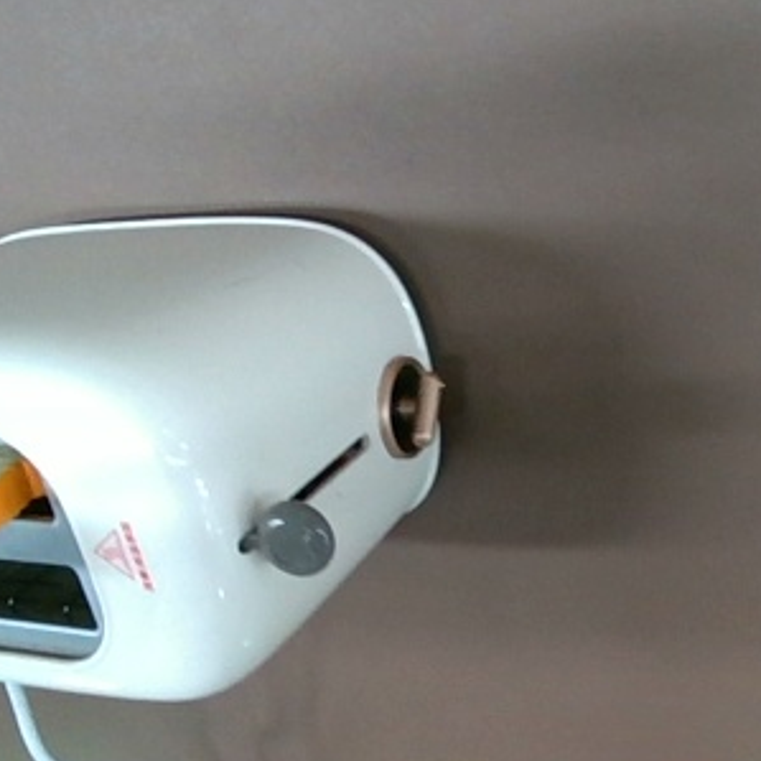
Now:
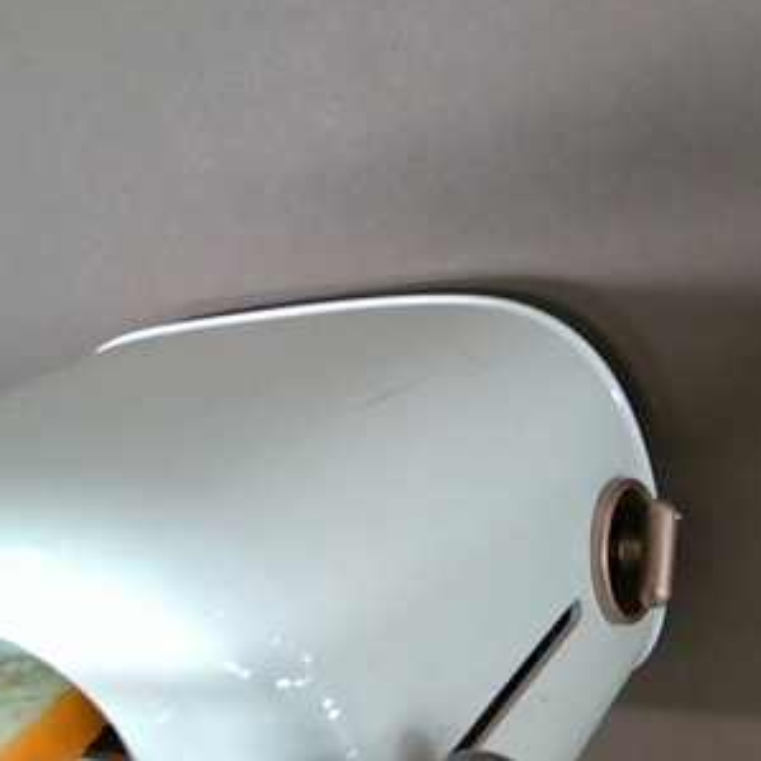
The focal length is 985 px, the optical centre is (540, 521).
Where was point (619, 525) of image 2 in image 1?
[399, 390]
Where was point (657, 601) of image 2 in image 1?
[425, 444]
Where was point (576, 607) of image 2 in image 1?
[365, 438]
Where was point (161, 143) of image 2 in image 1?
[56, 80]
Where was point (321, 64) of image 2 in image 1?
[192, 35]
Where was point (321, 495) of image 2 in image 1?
[192, 342]
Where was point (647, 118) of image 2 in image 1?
[429, 103]
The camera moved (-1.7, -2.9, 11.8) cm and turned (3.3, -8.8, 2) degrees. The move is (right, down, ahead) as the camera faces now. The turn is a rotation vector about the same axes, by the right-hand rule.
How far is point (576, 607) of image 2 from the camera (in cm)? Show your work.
Match in image 1: (365, 438)
Lens distortion: small
With the camera's turn undone = (365, 438) rotated by (-3.3, 8.8, -2) degrees = (517, 499)
Parallax in y = 499 - 607 = -108 px
Pixels from centre = 499 - 521 = -22 px
Depth = (focal length * move down - pixels from centre * move ahead) / parallax = (985 * (-2.9) - (-22) * 11.8) / (-108) = (-2856.5 - (-259.6)) / (-108) = -2596.9 / (-108) = 24.0 cm
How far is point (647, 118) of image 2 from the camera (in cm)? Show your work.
Match in image 1: (429, 103)
Lens distortion: small
With the camera's turn undone = (429, 103) rotated by (-3.3, 8.8, -2) degrees = (568, 172)
Parallax in x = 568 - 647 = -79 px
Pixels from centre = 568 - 540 = 28 px
Depth = (focal length * move right - pixels from centre * move ahead) / parallax = (985 * (-1.7) - 28 * 11.8) / (-79) = (-1674.5 - 330.4) / (-79) = -2004.9 / (-79) = 25.4 cm
